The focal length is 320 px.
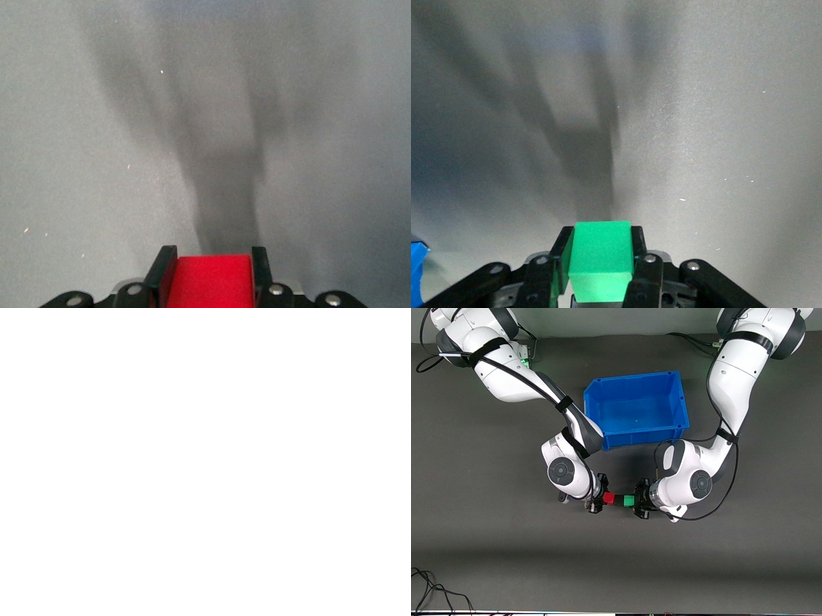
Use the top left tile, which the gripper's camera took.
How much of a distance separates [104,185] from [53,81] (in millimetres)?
64

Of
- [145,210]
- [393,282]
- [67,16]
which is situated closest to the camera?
[67,16]

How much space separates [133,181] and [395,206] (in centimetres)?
17.1

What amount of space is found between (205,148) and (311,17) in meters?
0.093

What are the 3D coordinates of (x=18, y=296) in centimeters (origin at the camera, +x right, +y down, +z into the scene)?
(-12.4, 9.5, 22.1)

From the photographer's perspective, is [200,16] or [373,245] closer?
[200,16]

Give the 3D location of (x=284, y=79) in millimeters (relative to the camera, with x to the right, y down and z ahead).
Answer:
(45, -43, 180)

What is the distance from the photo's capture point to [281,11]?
17.0cm

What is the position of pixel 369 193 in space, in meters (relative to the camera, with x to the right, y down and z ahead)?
(0.107, 0.026, 0.203)

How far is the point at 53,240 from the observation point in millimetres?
209

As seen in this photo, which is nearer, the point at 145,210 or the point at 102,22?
the point at 102,22

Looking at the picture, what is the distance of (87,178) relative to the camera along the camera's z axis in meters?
0.197

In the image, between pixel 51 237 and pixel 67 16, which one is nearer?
pixel 67 16

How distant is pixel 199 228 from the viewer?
8.20 inches

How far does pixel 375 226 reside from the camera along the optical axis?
21.0 centimetres

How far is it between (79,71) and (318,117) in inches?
5.35

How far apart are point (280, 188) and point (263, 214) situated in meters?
0.020

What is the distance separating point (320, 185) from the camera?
200 mm

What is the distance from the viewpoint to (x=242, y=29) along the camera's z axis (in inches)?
6.79

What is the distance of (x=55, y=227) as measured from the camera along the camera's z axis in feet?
0.676

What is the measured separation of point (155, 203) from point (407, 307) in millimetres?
205

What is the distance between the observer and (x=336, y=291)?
110 mm

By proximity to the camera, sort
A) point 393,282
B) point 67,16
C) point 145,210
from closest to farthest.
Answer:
point 67,16, point 145,210, point 393,282
